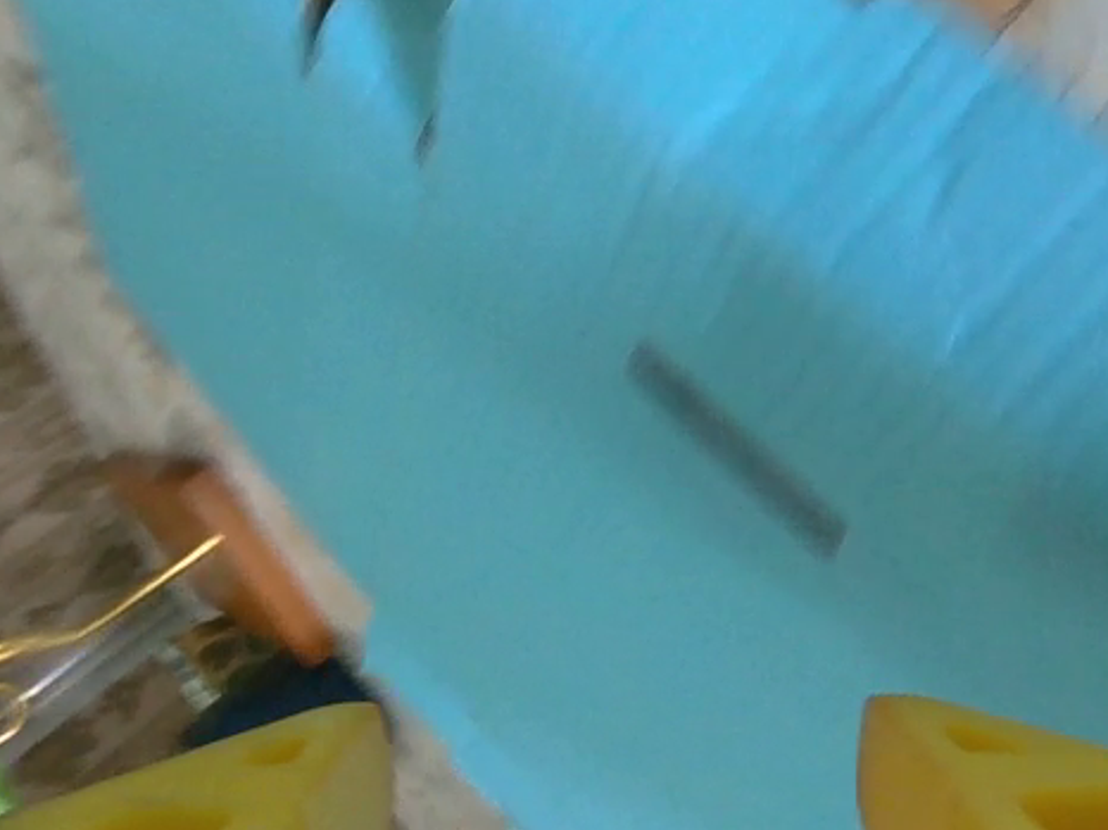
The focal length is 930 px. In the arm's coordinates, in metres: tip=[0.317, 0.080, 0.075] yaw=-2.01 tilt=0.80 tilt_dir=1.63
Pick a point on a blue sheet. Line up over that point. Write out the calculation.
Blue sheet: at (1080, 481)
Spot straight below the gripper: (946, 386)
Error right in the picture ~ 0.022 m
Error up in the picture ~ 0.010 m (as if seen from straight overhead; perspective puts the point's pixel below the landing spot)
Picture right, in the arm's axes = (cos(yaw), sin(yaw)) = (cos(-2.01), sin(-2.01)) = (-0.425, -0.905)
Picture up, in the arm's axes = (-sin(yaw), cos(yaw)) = (0.905, -0.425)
Move = error right * picture right + error up * picture up = 0.022 * (-0.425, -0.905) + 0.010 * (0.905, -0.425) = (0.000, -0.024) m
Goal = tip + move = (0.317, 0.080) + (0.000, -0.024) = (0.317, 0.056) m
Distance to move = sqrt(0.000**2 + (-0.024)**2) = 0.024 m
Lined up already (within 0.02 m)? 0.024 >= 0.02, so no
